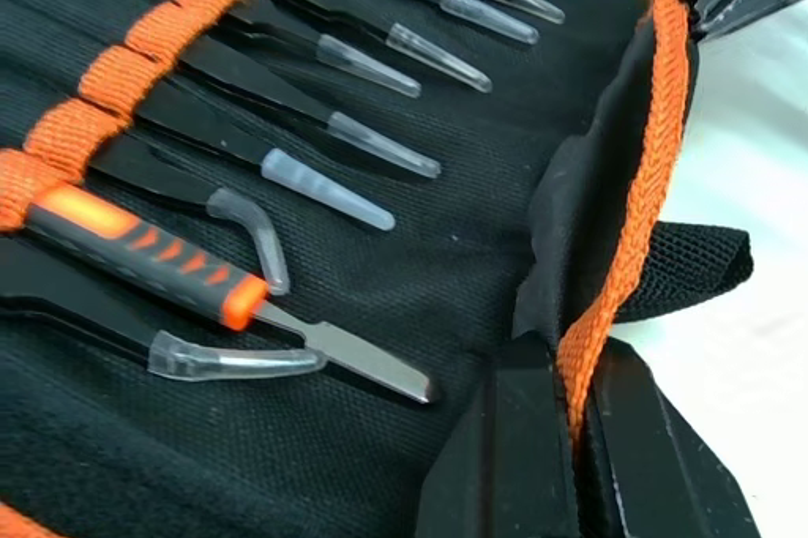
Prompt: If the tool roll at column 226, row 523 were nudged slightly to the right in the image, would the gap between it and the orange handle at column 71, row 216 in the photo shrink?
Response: No.

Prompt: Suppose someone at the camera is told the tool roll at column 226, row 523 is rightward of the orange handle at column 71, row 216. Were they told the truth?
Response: Yes.

